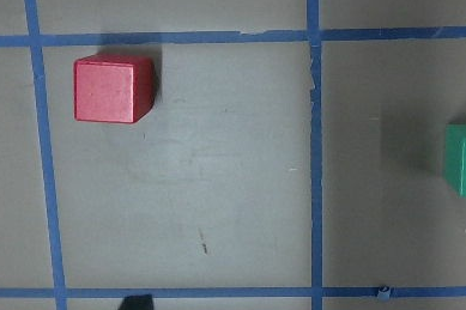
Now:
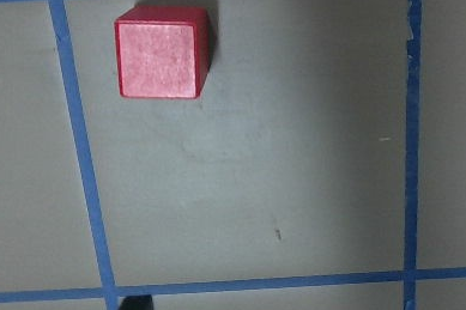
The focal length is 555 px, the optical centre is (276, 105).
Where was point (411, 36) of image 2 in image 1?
[313, 86]
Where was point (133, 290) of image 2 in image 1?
[81, 292]
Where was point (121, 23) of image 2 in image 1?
[79, 63]
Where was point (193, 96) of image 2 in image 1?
[131, 121]
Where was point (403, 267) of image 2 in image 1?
[311, 284]
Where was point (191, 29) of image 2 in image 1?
[132, 69]
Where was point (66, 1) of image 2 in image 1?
[44, 48]
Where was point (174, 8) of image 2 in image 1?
[125, 56]
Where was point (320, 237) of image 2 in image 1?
[240, 253]
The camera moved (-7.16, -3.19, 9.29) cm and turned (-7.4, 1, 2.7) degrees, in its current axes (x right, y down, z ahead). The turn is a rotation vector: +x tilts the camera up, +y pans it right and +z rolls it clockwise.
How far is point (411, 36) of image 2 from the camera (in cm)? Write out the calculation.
Match in image 1: (313, 86)
Lens distortion: small
With the camera's turn undone = (313, 86) rotated by (7.4, -1, -2.7) degrees = (301, 12)
Shift in x = 301 − 411 = -110 px
Pixels from centre = 301 − 276 = 25 px
Depth = (focal length × move right − pixels from centre × move ahead) / shift = (555 × (-7.16) − 25 × 9.29) / (-110) = (-3973.8 − 232.25) / (-110) = -4206.05 / (-110) = 38.2 cm
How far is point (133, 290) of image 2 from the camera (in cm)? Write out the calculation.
Match in image 1: (81, 292)
Lens distortion: small
With the camera's turn undone = (81, 292) rotated by (7.4, -1, -2.7) degrees = (84, 225)
Shift in y = 225 − 290 = -65 px
Pixels from centre = 225 − 105 = 120 px
Depth = (focal length × move down − pixels from centre × move ahead) / shift = (555 × (-3.19) − 120 × 9.29) / (-65) = (-1770.45 − 1114.8) / (-65) = -2885.25 / (-65) = 44.4 cm
